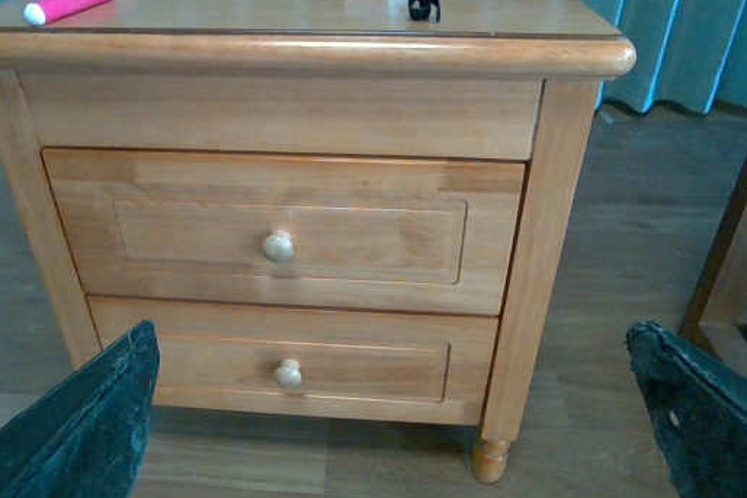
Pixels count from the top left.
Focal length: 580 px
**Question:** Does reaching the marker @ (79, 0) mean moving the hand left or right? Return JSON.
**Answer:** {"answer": "left"}

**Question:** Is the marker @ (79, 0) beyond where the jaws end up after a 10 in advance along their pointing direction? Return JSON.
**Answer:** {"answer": true}

